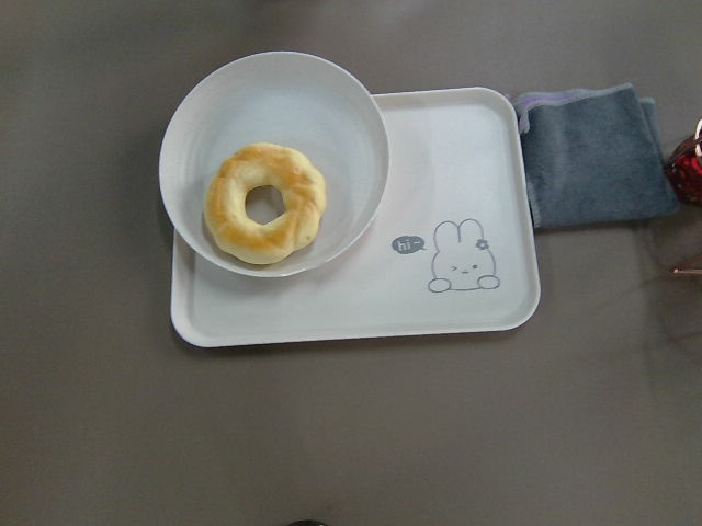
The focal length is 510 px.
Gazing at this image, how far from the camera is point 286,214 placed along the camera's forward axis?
421 millimetres

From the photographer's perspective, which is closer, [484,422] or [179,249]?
[484,422]

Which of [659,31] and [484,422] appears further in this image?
[659,31]

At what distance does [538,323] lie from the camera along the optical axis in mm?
418

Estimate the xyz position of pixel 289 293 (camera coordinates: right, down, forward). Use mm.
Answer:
(-54, 27, 434)

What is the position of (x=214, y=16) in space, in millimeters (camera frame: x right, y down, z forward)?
(-139, -246, 510)

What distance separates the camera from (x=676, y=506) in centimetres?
37.9

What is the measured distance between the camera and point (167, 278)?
1.459ft

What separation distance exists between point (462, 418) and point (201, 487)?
0.701 ft

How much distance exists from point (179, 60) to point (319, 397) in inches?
13.84

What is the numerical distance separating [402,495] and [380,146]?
0.285 meters

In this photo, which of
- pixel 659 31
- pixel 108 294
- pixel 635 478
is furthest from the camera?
pixel 659 31

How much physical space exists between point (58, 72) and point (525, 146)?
1.501ft

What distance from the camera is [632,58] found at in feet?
1.550

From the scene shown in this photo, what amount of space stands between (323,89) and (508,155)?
17.6 cm

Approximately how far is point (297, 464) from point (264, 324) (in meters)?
0.115

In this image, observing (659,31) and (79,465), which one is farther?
(659,31)

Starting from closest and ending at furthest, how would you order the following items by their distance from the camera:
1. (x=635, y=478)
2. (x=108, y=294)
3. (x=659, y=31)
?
1. (x=635, y=478)
2. (x=108, y=294)
3. (x=659, y=31)

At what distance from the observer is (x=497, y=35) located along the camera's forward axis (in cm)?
48.6

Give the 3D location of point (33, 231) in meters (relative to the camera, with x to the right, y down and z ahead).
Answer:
(-0.292, -0.027, 0.463)

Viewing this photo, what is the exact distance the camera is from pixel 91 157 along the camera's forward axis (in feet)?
1.570

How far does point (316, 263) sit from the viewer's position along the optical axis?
42.5cm

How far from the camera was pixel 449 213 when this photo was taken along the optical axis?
0.444m
